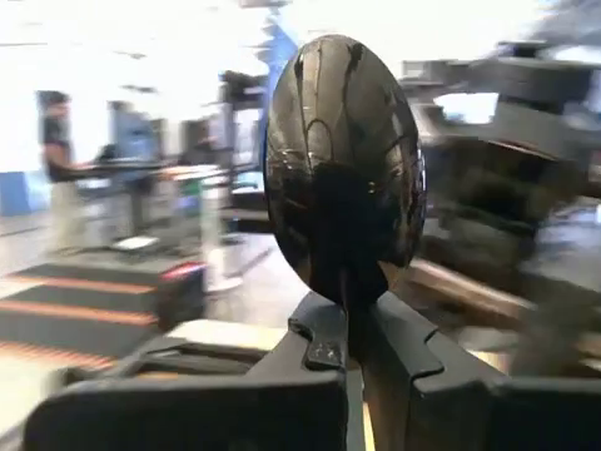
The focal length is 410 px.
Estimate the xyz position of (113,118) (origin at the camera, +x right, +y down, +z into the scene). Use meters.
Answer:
(-1.725, -0.988, 3.831)

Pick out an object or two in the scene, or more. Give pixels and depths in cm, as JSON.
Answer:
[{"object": "spoon", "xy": [343, 169], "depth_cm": 8.3}]

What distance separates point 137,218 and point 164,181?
1.652ft

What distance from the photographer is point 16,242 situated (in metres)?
4.677

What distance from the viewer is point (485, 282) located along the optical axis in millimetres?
191

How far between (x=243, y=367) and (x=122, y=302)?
275.8 cm

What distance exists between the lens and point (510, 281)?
186mm

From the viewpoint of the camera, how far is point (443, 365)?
61 mm

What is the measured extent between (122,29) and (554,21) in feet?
14.576

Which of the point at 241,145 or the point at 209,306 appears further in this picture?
the point at 209,306

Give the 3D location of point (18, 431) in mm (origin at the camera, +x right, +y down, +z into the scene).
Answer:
(-1145, 837, 1683)

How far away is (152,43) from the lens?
14.779 ft

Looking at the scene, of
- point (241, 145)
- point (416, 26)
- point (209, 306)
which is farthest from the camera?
point (416, 26)

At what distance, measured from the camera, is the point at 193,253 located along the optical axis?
4305 millimetres

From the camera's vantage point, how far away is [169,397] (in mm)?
36

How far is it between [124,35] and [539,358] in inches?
204.31

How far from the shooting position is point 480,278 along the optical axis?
0.632ft

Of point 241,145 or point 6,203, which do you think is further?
point 6,203
